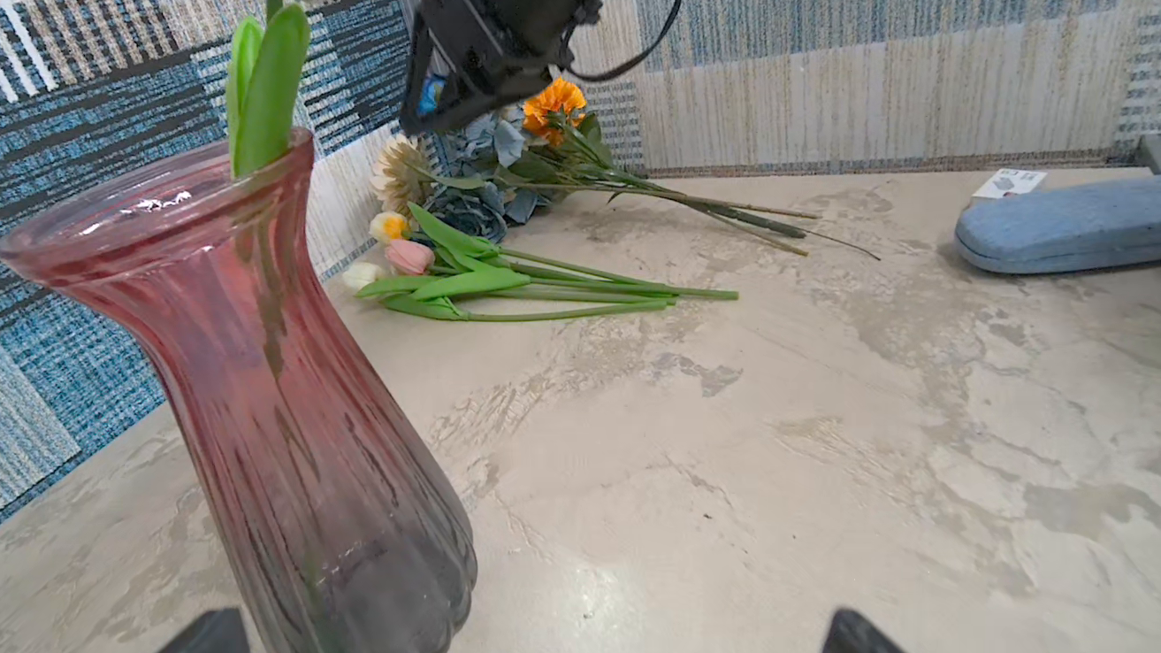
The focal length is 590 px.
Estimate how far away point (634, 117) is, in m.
0.732
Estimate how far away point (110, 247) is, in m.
0.163
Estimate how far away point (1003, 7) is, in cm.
50.4
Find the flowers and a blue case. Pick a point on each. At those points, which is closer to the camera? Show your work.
Flowers: at (493, 281), depth ≈ 53.4 cm
Blue case: at (1119, 221), depth ≈ 36.3 cm
Depths: 36.3 < 53.4
Closer to the camera: blue case
